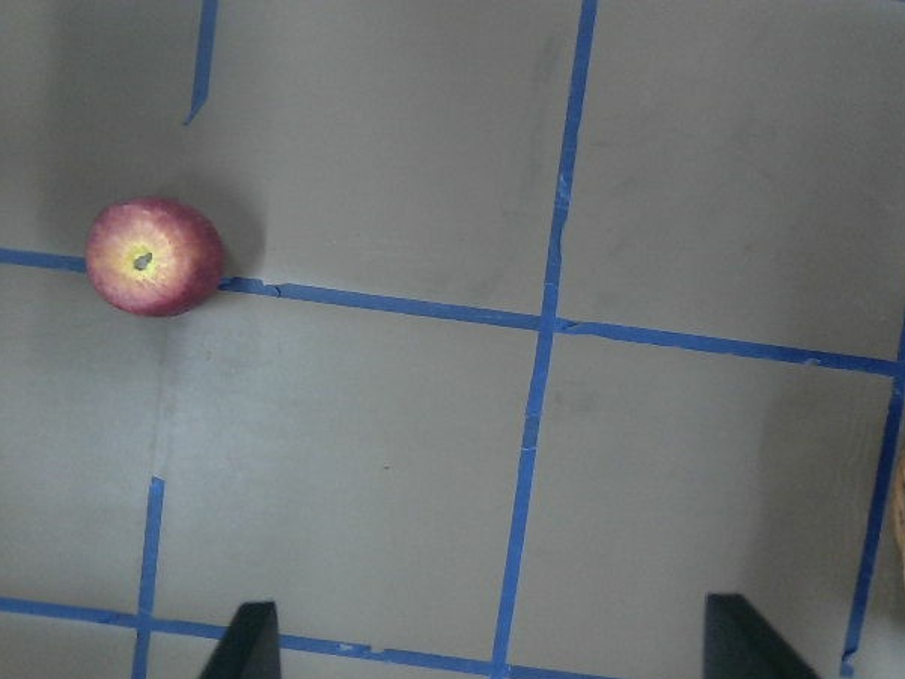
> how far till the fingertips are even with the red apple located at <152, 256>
About 25.5 cm
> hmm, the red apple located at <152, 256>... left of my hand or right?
Left
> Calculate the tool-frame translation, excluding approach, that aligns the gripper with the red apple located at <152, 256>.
17.6 cm left and 9.1 cm up
